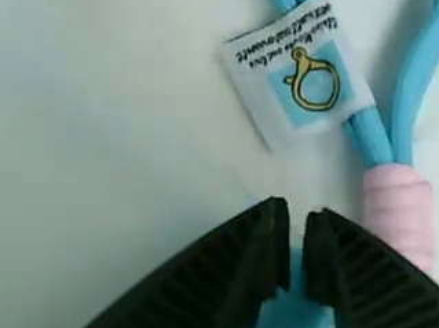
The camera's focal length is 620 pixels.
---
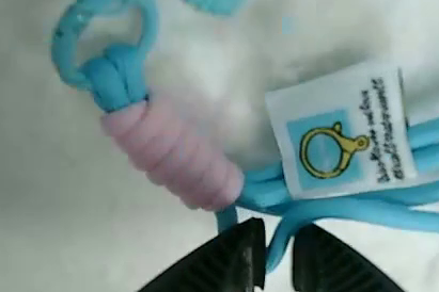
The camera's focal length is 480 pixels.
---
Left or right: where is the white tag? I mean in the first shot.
Right
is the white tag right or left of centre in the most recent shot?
Right
